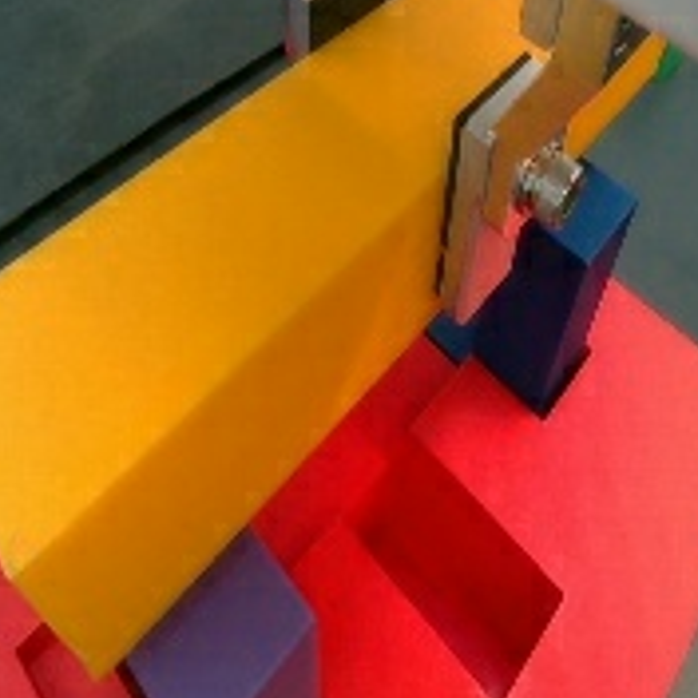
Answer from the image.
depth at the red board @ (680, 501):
19.7cm.
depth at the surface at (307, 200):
10.8cm.
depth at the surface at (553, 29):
10.0cm.
